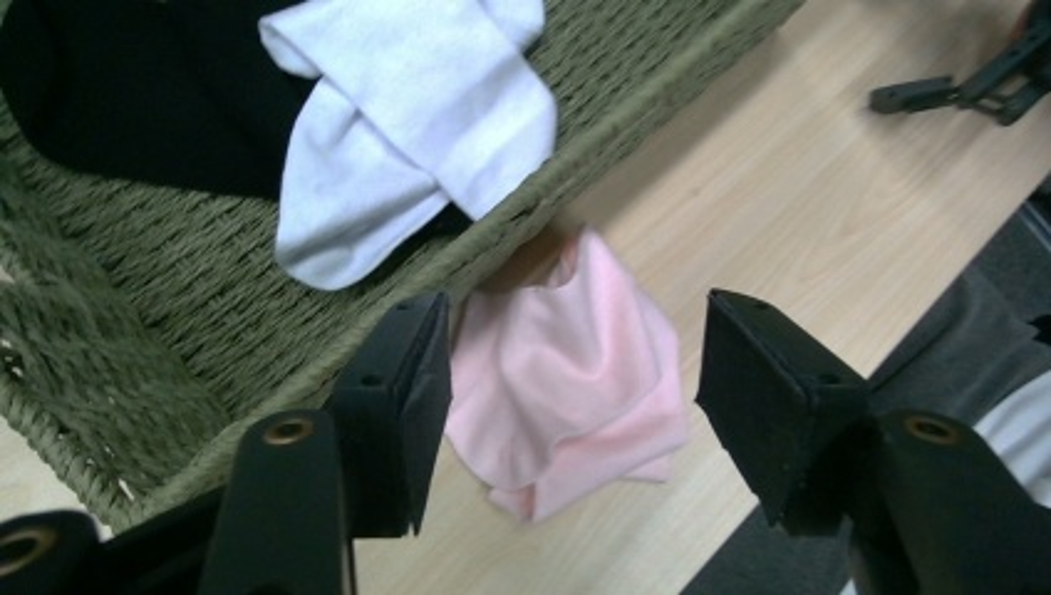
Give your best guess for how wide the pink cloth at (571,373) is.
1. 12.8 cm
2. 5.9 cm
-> 1
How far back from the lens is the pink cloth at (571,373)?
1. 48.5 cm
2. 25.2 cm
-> 2
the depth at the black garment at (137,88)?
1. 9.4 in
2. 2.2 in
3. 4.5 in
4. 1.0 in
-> 1
